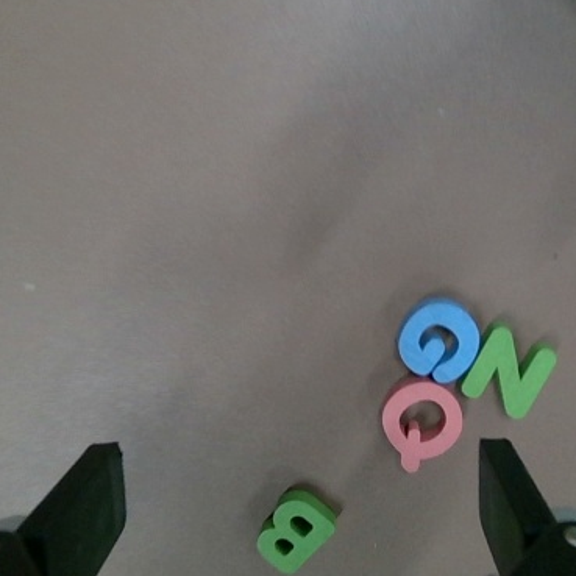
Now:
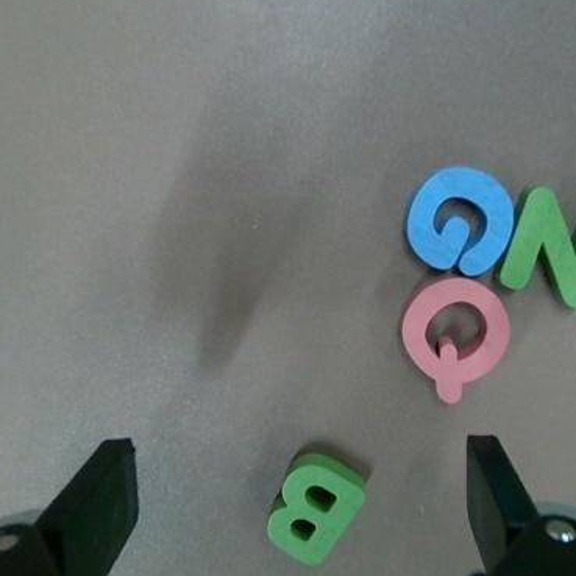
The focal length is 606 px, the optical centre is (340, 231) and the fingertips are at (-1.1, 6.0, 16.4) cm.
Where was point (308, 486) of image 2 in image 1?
[293, 515]
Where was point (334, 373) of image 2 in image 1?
[326, 434]
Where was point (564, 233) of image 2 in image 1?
[514, 362]
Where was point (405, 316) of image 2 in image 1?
[386, 402]
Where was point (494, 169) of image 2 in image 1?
[470, 308]
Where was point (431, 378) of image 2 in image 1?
[398, 451]
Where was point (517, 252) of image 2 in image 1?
[477, 371]
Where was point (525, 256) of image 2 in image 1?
[482, 375]
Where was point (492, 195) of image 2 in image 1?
[465, 328]
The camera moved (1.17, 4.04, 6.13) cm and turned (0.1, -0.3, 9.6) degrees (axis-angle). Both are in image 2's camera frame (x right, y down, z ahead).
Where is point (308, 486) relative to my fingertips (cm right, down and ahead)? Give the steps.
Match in image 1: (293, 515)
Lens distortion: small
Corrected for the turn = (293, 515) rotated by (-0.1, 0.3, -9.6) degrees = (344, 520)
Shift in x = 344 - 308 = 36 px
Pixels from centre = 344 - 340 = 4 px
Depth = (focal length * move right - pixels from centre * move ahead) / shift = (606 * 1.17 - 4 * 6.13) / 36 = (709.02 - 24.52) / 36 = 684.5 / 36 = 19.0 cm
Right of the camera = (x - centre x) * depth / focal length = (308 - 340) * 19.0 / 606 = -1.0 cm
Down from the camera = (y - centre y) * depth / focal length = (486 - 231) * 19.0 / 606 = 8.0 cm
Offset = (right, down, depth) - fingertips = (-1.0, 8.0, 19.0) - (-1.1, 6.0, 16.4) = (0.1, 2.0, 2.6) cm
Between the fingers? no
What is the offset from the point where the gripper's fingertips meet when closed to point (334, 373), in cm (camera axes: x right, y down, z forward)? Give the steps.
Match in image 1: (326, 434)
Lens distortion: small
Corrected for the turn = (326, 434) rotated by (-0.1, 0.3, -9.6) degrees = (363, 434)
Shift in y = 434 - 373 = 61 px
Pixels from centre = 434 - 231 = 203 px
Depth = (focal length * move down - pixels from centre * move ahead) / shift = (606 * 4.04 - 203 * 6.13) / 61 = (2448.24 - 1244.39) / 61 = 1203.85 / 61 = 19.7 cm
Right of the camera = (x - centre x) * depth / focal length = (334 - 340) * 19.7 / 606 = -0.2 cm
Down from the camera = (y - centre y) * depth / focal length = (373 - 231) * 19.7 / 606 = 4.6 cm
Offset = (right, down, depth) - fingertips = (-0.2, 4.6, 19.7) - (-1.1, 6.0, 16.4) = (0.9, -1.4, 3.3) cm
Between the fingers? no
